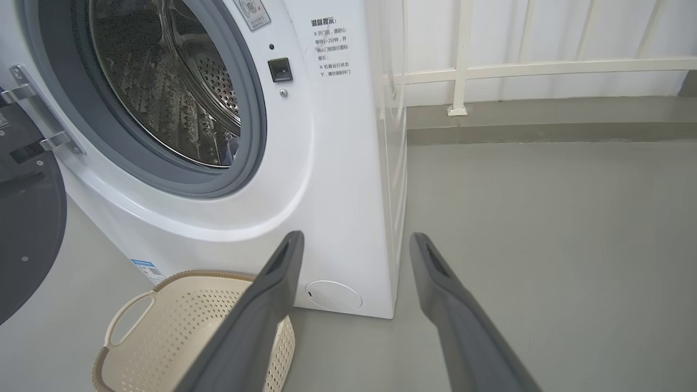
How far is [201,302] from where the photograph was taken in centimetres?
54.1

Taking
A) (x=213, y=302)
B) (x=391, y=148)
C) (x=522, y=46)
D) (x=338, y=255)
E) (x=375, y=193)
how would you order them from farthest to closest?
(x=522, y=46) > (x=213, y=302) > (x=338, y=255) > (x=391, y=148) > (x=375, y=193)

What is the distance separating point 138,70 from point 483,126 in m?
1.01

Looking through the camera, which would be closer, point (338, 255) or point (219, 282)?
point (338, 255)

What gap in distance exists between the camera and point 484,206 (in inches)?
28.26

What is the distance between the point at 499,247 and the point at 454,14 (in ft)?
2.55

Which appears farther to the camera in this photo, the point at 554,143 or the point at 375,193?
the point at 554,143

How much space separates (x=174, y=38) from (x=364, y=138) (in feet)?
2.05

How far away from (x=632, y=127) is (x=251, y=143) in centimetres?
116.3

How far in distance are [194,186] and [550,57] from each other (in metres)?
1.17

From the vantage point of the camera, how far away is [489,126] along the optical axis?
3.076 ft

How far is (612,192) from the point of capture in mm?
676

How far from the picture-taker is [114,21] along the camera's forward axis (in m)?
0.48

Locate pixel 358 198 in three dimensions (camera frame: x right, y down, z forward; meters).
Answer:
(0.012, 0.003, 0.329)

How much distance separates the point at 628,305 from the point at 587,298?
0.202 feet

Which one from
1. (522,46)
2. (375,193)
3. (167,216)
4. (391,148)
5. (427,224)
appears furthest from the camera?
(522,46)

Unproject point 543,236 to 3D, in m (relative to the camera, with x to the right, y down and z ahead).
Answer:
(0.447, 0.090, 0.604)

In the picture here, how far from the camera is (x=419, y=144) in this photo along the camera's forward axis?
3.390 ft

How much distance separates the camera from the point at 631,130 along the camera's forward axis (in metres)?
0.83

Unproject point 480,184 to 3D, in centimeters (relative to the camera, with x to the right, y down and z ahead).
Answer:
(39.2, -3.5, 79.6)

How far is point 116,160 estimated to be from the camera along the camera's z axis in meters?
0.41

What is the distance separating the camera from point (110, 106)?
1.376 feet

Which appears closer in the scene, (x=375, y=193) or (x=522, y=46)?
(x=375, y=193)
